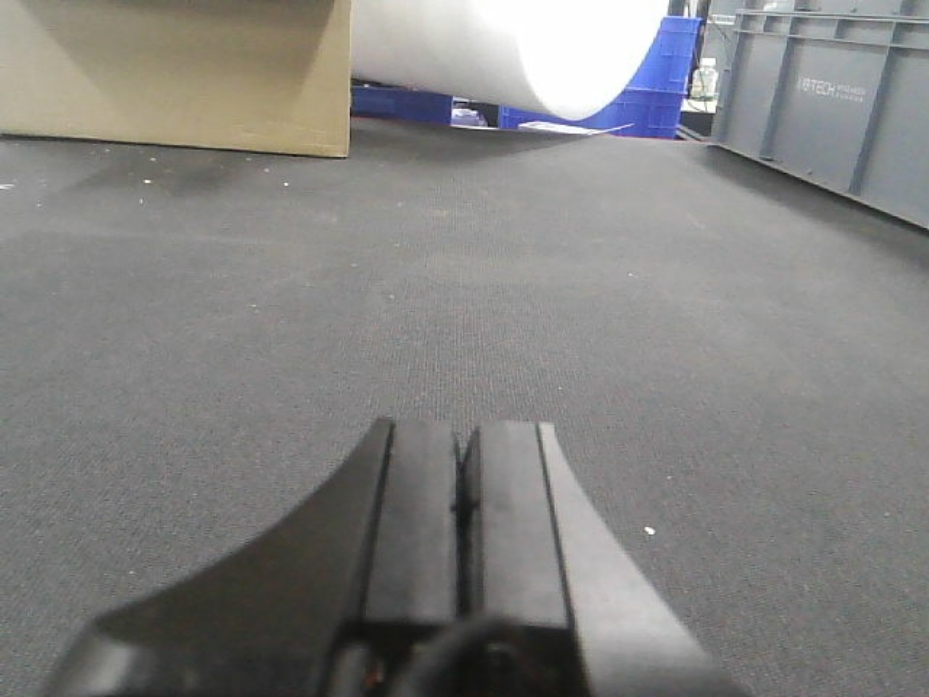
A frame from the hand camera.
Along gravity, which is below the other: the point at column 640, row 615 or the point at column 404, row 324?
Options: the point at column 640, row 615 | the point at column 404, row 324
the point at column 404, row 324
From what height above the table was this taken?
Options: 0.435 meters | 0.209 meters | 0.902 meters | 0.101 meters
0.209 meters
